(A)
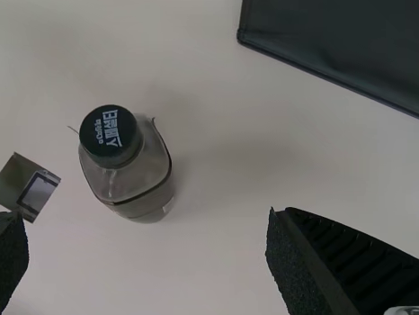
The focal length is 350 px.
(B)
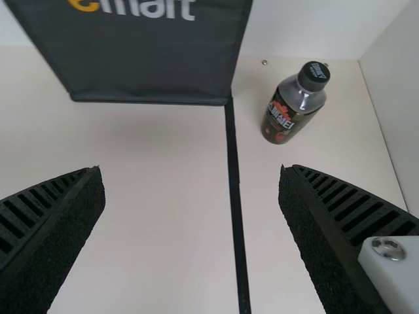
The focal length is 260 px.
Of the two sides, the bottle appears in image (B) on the right.
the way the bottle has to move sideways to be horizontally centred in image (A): right.
